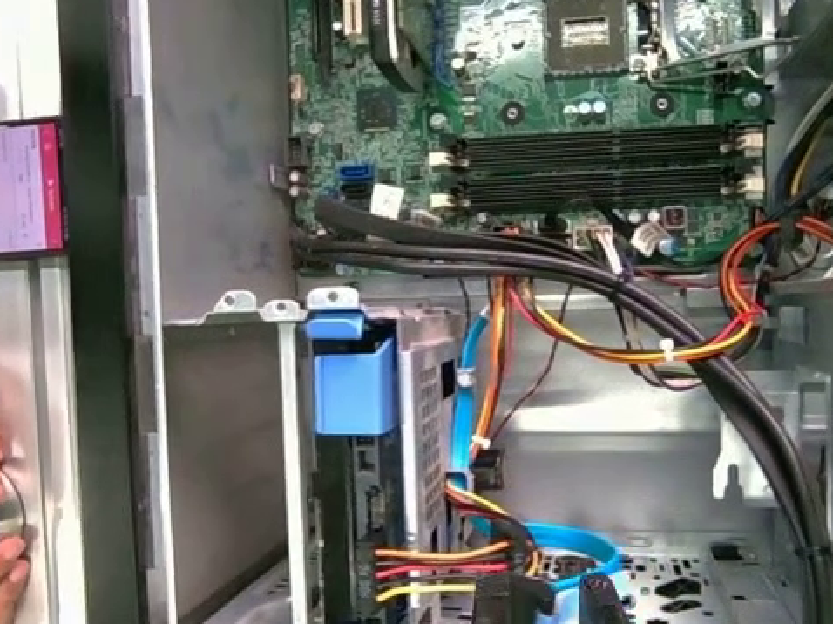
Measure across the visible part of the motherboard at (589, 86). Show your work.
Real size ~ 24.2 cm
Edge pixels: (290, 86), (762, 86)
Apparent size = 762 - 290 = 472 px
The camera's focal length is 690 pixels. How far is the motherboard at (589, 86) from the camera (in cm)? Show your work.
Depth = focal length * real size / apparent size = 690 * 24.2 / 472 = 35.4 cm
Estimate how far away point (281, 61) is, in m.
0.36
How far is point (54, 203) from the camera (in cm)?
39.4
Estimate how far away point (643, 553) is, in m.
0.36
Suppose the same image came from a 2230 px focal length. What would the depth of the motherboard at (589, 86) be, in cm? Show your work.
Depth = focal length * real size / apparent size = 2230 * 24.2 / 472 = 114.3 cm
